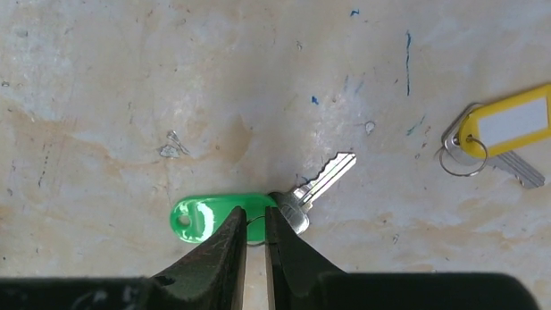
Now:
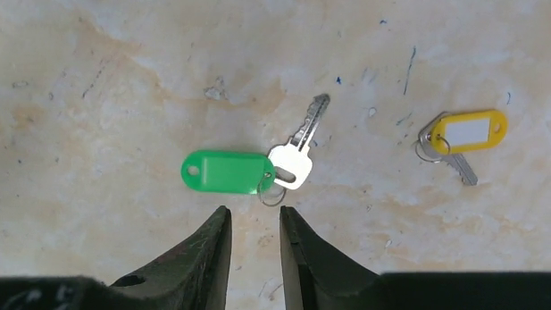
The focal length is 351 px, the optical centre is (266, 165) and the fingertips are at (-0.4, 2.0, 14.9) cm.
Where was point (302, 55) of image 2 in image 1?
[259, 83]
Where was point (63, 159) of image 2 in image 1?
[43, 248]
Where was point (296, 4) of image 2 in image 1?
[233, 25]
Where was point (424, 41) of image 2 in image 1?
[420, 21]
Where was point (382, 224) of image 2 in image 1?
[419, 254]
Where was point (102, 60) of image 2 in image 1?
[44, 145]
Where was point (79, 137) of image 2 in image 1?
[49, 225]
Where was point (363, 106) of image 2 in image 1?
[355, 123]
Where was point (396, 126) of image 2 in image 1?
[408, 136]
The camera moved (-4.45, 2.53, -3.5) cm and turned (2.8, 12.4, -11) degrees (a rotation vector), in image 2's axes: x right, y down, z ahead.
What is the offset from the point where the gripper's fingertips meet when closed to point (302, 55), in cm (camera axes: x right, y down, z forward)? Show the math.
Match in image 1: (259, 83)
Lens distortion: small
With the camera's turn undone = (259, 83) rotated by (-2.8, -12.4, 11) degrees = (197, 92)
Parallax in x = 197 - 302 = -105 px
Pixels from centre = 197 - 266 = -69 px
Depth = (focal length × move right - pixels from centre × move ahead) / parallax = (351 × (-4.45) - (-69) × (-3.5)) / (-105) = (-1561.95 - 241.5) / (-105) = -1803.45 / (-105) = 17.2 cm
Right of the camera = (x - centre x) × depth / focal length = (302 - 266) × 17.2 / 351 = 1.8 cm
Down from the camera = (y - centre y) × depth / focal length = (55 - 165) × 17.2 / 351 = -5.4 cm
From the fingertips = (right, down, depth) - fingertips = (1.8, -5.4, 17.2) - (-0.4, 2.0, 14.9) = (2.2, -7.4, 2.3) cm
Between the fingers? no
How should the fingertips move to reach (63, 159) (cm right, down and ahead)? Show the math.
Match in image 1: (43, 248)
Lens distortion: small
With the camera's turn undone = (43, 248) rotated by (-2.8, -12.4, 11) degrees = (-104, 223)
Parallax in x = -104 - 63 = -167 px
Pixels from centre = -104 - 266 = -370 px
Depth = (focal length × move right - pixels from centre × move ahead) / parallax = (351 × (-4.45) - (-370) × (-3.5)) / (-167) = (-1561.95 - 1295) / (-167) = -2856.95 / (-167) = 17.1 cm
Right of the camera = (x - centre x) × depth / focal length = (63 - 266) × 17.1 / 351 = -9.9 cm
Down from the camera = (y - centre y) × depth / focal length = (159 - 165) × 17.1 / 351 = -0.3 cm
From the fingertips = (right, down, depth) - fingertips = (-9.9, -0.3, 17.1) - (-0.4, 2.0, 14.9) = (-9.5, -2.3, 2.2) cm
Between the fingers? no
